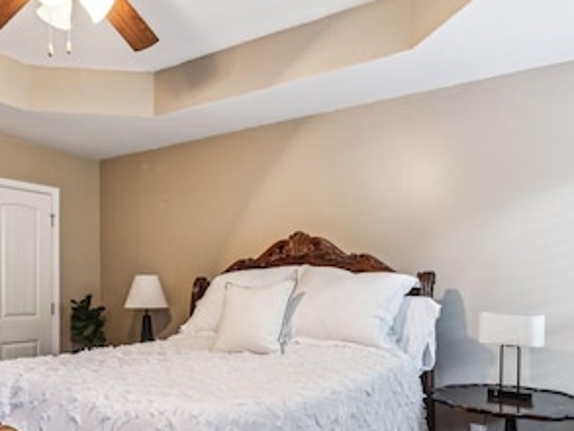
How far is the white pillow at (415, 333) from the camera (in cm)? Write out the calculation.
Opposite edges: (428, 297), (420, 371)
Real size ≈ 39.3 cm
Size in pixels = √((428 − 420)² + (371 − 297)²) = 74 px
Focal length ≈ 560 px
Depth = focal length × real size / size in pixels = 560 × 39.3 / 74 = 297.4 cm
